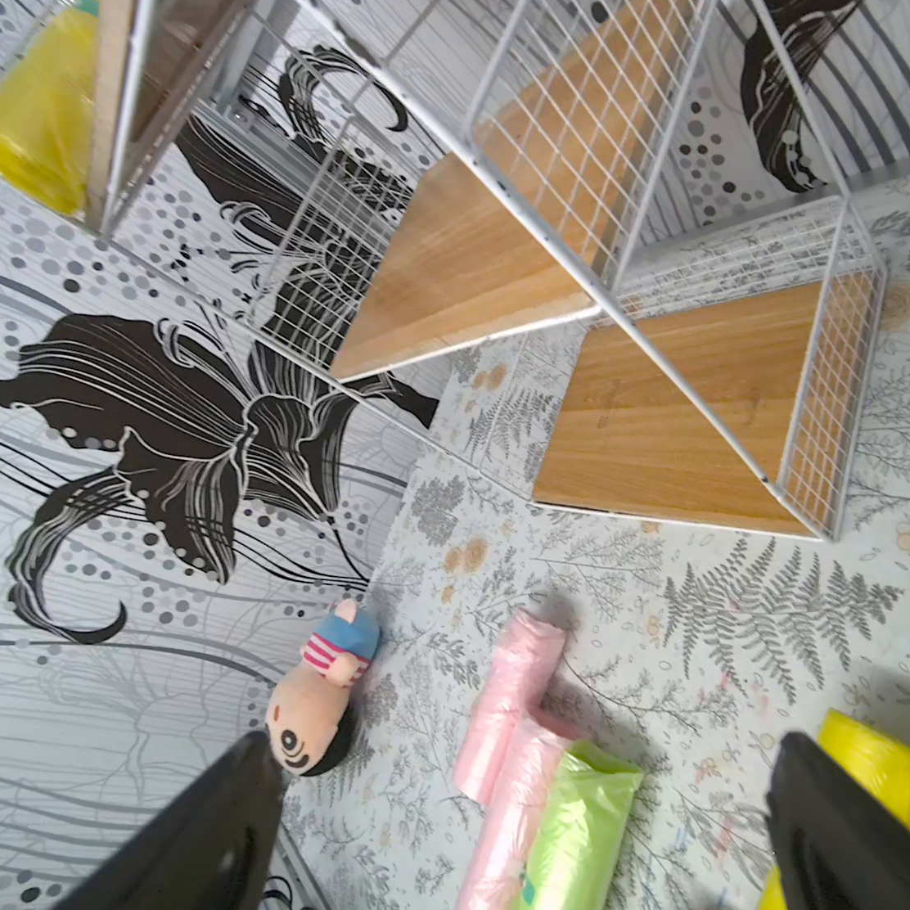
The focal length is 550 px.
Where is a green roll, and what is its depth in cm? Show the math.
Location: (577, 845)
Edge pixels: (537, 837), (616, 860)
Span in the image = √((616 - 537)² + (860 - 837)²) = 82 px
Actual span ≈ 5.1 cm
Depth = focal length · actual span / span in the image = 550 · 5.1 / 82 = 34.2 cm
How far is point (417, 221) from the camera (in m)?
0.43
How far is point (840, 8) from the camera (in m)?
0.38
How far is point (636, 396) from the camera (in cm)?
51.2
